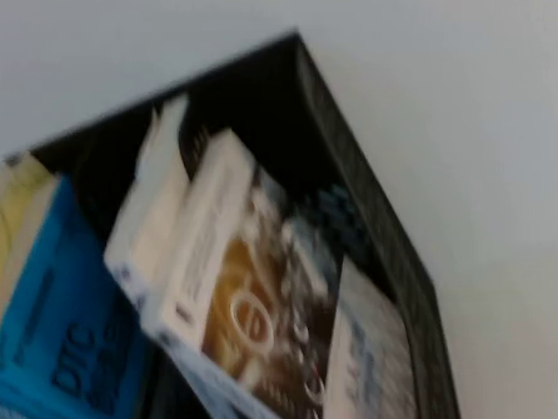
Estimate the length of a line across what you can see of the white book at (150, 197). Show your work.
True span ≈ 3.1 cm
Edge pixels: (129, 190), (180, 208)
Span in pixels = √((180 − 129)² + (208 − 190)²) = 54 px
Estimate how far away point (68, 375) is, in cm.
47.1
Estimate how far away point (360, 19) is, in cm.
49.5
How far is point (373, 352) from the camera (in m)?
0.550
